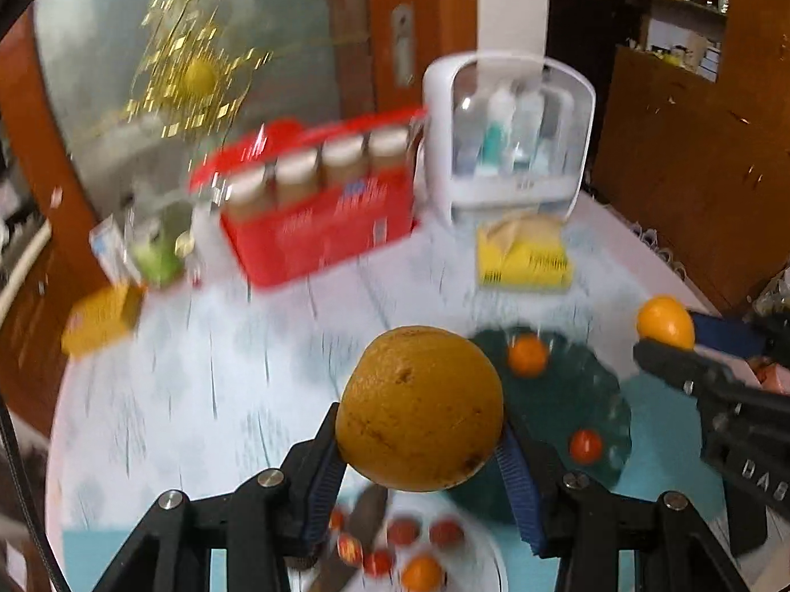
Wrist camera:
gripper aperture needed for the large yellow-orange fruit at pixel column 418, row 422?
around 48 mm

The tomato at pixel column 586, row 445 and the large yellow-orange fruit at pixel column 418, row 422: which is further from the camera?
the tomato

